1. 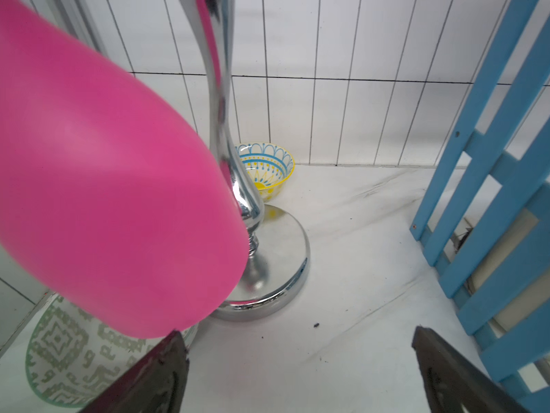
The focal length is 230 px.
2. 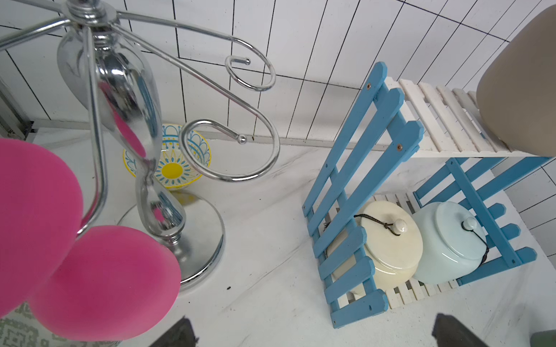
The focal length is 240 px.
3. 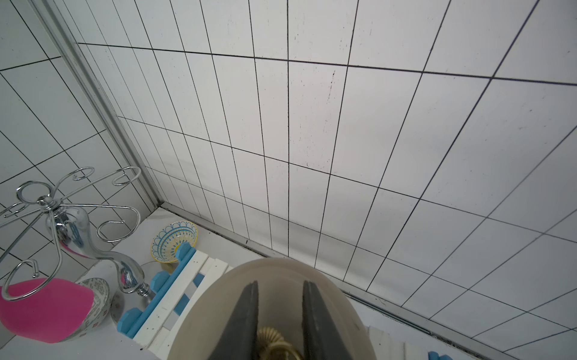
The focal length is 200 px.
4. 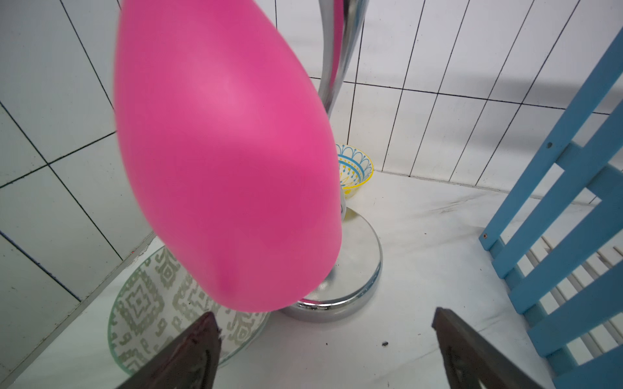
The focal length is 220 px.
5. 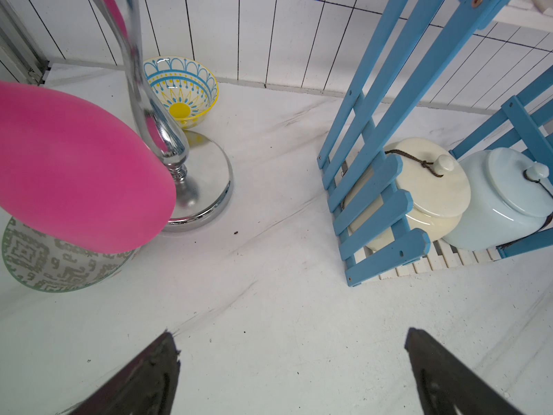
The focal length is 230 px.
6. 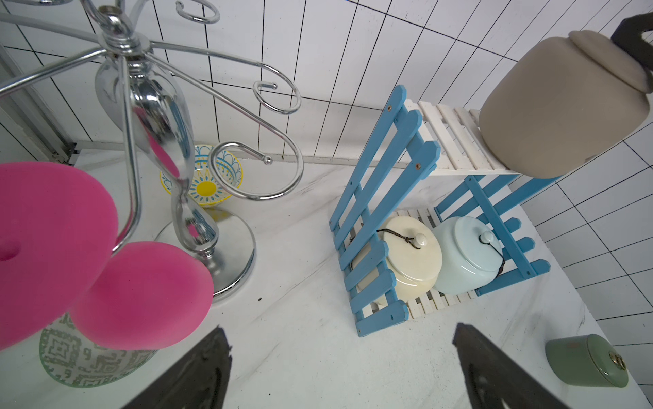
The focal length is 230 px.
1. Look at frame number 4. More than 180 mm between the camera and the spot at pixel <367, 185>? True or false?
true
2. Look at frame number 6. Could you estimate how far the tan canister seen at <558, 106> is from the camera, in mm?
202 mm
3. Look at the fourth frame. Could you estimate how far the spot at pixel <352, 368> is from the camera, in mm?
180 mm
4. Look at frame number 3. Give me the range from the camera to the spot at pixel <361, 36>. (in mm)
218 mm
